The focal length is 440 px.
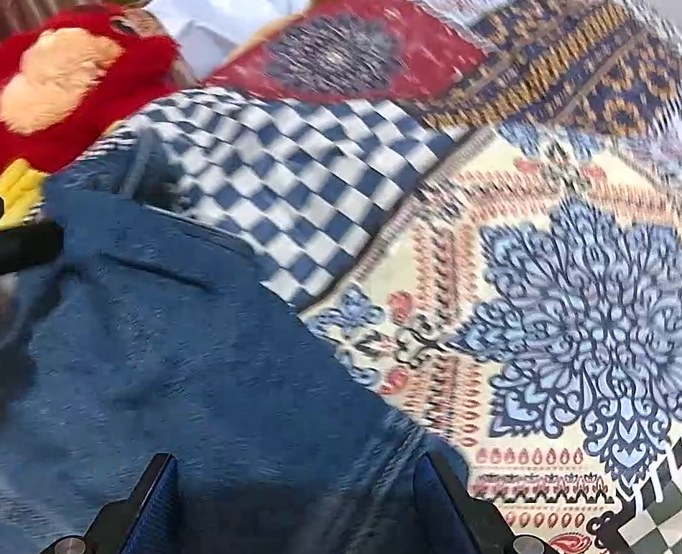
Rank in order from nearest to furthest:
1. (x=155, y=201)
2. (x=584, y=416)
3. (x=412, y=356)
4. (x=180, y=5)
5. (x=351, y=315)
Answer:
(x=584, y=416), (x=412, y=356), (x=351, y=315), (x=155, y=201), (x=180, y=5)

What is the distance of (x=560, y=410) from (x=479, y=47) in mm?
312

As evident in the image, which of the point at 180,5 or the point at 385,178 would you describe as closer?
the point at 385,178

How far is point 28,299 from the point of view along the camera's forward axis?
17.6 centimetres

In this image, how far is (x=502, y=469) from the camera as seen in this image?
136 mm

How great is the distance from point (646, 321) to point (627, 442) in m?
0.054

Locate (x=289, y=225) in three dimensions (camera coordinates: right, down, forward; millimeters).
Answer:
(-26, -27, 228)

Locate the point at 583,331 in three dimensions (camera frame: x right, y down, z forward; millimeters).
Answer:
(100, 19, 161)

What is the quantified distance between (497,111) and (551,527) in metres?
0.274

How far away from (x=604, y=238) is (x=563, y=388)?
78 mm

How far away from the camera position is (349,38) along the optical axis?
343 millimetres

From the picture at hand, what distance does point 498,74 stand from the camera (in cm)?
31.7

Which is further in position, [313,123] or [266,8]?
[266,8]

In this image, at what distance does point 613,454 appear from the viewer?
125 millimetres

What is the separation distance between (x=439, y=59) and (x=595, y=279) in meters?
0.242

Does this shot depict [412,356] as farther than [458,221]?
No

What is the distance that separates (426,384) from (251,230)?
0.390 ft

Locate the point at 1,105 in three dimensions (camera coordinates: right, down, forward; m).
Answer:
(-0.333, -0.193, 0.327)

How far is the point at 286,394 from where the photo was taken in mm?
137

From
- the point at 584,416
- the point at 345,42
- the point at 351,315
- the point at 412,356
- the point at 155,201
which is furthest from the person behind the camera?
the point at 345,42

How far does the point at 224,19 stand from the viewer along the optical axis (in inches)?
20.85

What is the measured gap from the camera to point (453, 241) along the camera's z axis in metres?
0.204

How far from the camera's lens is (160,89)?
41.8cm
